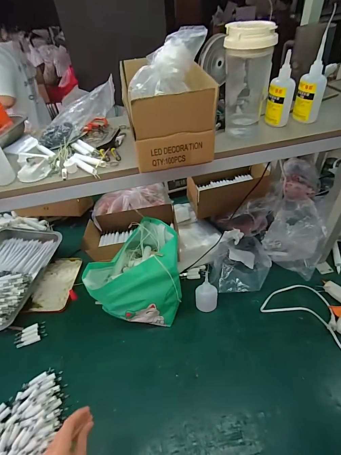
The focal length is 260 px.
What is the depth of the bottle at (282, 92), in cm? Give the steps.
Edge pixels: (290, 48), (274, 127)
Real size ≈ 16.5 cm
Size in pixels = √((290 - 274)² + (127 - 48)²) = 81 px
Depth = focal length · real size / size in pixels = 260 · 16.5 / 81 = 53.0 cm
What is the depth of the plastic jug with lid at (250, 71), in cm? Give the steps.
Edge pixels: (249, 21), (249, 133)
Real size ≈ 22.2 cm
Size in pixels = 133 - 21 = 112 px
Depth = focal length · real size / size in pixels = 260 · 22.2 / 112 = 51.5 cm
